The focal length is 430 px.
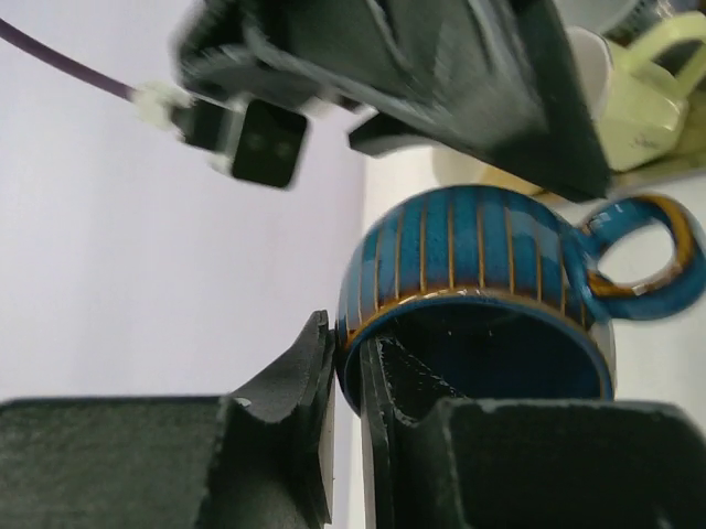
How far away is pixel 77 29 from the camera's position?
54.7 cm

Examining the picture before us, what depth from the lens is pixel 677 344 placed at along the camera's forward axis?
0.301 m

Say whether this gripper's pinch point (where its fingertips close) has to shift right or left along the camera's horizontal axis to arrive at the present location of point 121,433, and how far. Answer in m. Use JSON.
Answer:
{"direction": "left", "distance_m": 0.016}

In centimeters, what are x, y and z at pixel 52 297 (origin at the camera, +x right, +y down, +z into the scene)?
(-37.4, 3.2, 52.7)

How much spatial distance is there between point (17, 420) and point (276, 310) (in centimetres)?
64.5

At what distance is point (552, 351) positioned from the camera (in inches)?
5.18

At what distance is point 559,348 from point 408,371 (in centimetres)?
6.2

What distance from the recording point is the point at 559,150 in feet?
0.354

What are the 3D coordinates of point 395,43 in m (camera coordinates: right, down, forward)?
(0.009, -0.054, 0.101)

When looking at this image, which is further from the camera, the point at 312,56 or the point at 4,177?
the point at 4,177

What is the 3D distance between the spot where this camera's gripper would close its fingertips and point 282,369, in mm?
59

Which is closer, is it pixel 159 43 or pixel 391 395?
pixel 391 395

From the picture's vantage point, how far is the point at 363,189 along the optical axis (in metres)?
0.747

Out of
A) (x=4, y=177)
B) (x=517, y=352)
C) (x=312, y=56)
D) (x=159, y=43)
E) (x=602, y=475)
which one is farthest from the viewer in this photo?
(x=159, y=43)

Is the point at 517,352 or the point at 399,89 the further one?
the point at 517,352

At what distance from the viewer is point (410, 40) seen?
9.8cm

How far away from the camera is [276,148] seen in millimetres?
217

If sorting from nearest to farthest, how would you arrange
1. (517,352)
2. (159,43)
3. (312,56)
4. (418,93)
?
(418,93)
(312,56)
(517,352)
(159,43)

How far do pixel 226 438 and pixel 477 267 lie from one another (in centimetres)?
7.8

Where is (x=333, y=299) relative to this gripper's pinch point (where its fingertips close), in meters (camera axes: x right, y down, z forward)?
(-0.035, 0.029, 0.567)

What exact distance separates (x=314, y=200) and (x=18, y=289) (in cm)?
41.2

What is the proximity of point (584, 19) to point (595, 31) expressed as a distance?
0.077ft

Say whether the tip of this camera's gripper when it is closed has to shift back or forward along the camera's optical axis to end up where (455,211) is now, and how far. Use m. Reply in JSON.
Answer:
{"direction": "back", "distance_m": 0.041}

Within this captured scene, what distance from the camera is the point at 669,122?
0.965 ft

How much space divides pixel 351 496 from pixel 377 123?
648 mm

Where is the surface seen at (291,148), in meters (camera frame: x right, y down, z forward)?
(-0.033, -0.063, 0.222)

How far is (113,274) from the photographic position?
22.08 inches
